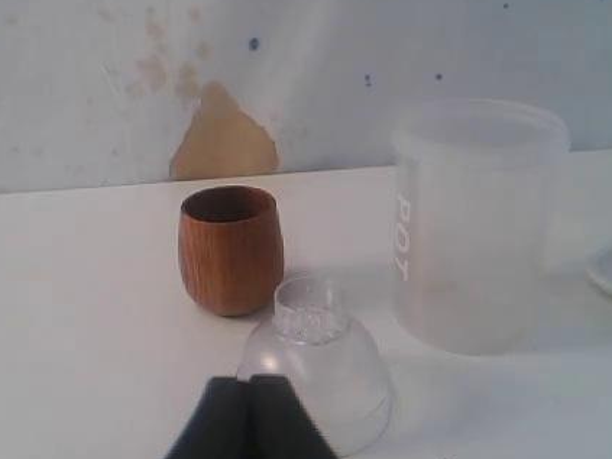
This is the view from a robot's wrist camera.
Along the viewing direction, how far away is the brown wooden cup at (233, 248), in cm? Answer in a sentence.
The distance between the lens and the brown wooden cup at (233, 248) is 47.2 cm.

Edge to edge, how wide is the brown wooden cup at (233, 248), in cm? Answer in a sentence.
The estimated width of the brown wooden cup at (233, 248) is 7.3 cm.

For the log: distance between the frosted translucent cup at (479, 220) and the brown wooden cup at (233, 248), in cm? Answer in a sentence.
The brown wooden cup at (233, 248) lies at a distance from the frosted translucent cup at (479, 220) of about 15.5 cm.

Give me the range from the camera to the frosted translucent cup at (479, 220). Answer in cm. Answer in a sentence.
The depth of the frosted translucent cup at (479, 220) is 41.4 cm.

